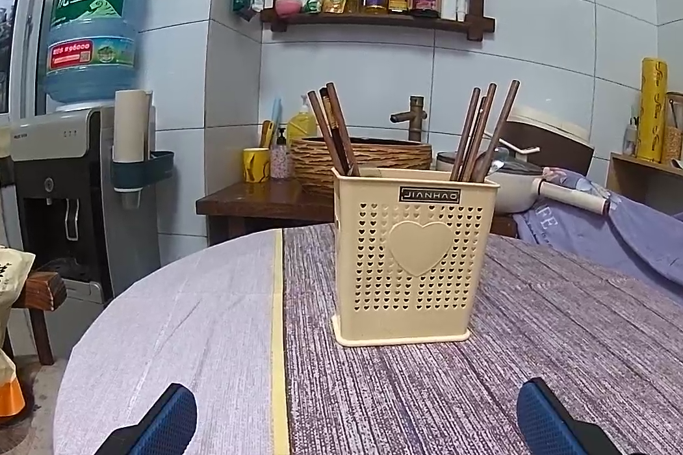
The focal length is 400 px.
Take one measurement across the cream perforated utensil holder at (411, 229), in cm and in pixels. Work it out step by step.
Real size ≈ 13.2 cm
Opposite edges: (336, 256), (483, 258)
Size in pixels = sqrt((483 - 336)^2 + (258 - 256)^2) = 147 px
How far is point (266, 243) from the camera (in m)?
0.605
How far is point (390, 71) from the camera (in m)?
1.200
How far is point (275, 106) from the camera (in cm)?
123.4
